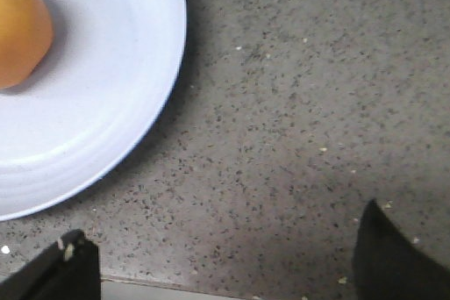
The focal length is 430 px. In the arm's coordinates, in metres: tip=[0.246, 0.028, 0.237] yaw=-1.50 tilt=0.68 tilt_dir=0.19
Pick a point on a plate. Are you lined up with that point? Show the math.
Plate: pixel (21, 147)
Going straight down, the gripper lands at: (247, 268)
Error right in the image ≈ -0.133 m
Error up in the image ≈ 0.074 m
Image right, in the arm's axes = (cos(yaw), sin(yaw)) = (cos(-1.50), sin(-1.50)) = (0.071, -0.997)
Image up, in the arm's axes = (-sin(yaw), cos(yaw)) = (0.997, 0.071)
Move = error right * image right + error up * image up = -0.133 * (0.071, -0.997) + 0.074 * (0.997, 0.071) = (0.064, 0.138) m
Target = tip + move = (0.246, 0.028) + (0.064, 0.138) = (0.310, 0.166) m
Distance to move = sqrt(0.064^2 + 0.138^2) = 0.152 m
Lined up (within 0.02 m)? 0.152 >= 0.02, so no
